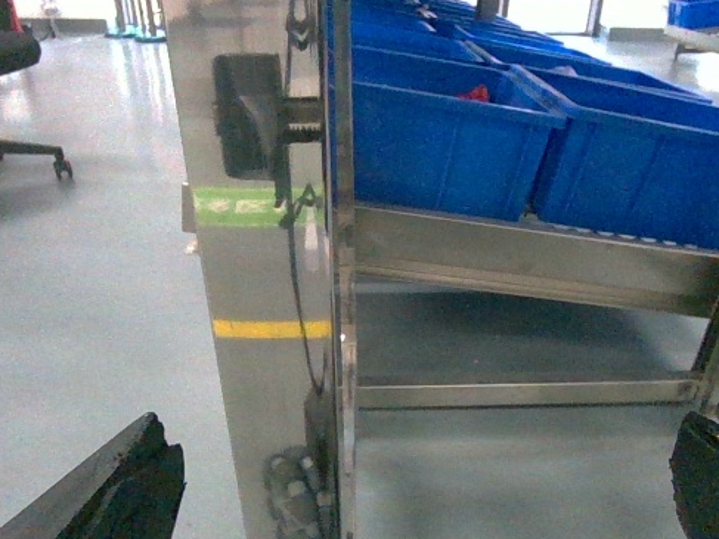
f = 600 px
When the point at 638,247 and the point at 84,522 are compared by camera distance, the farther is the point at 638,247.
distance from the point at 713,251 to the point at 470,189 is roughly 38.8 centimetres
The distance from the camera to the point at 713,251 comes out to 88.1 centimetres.
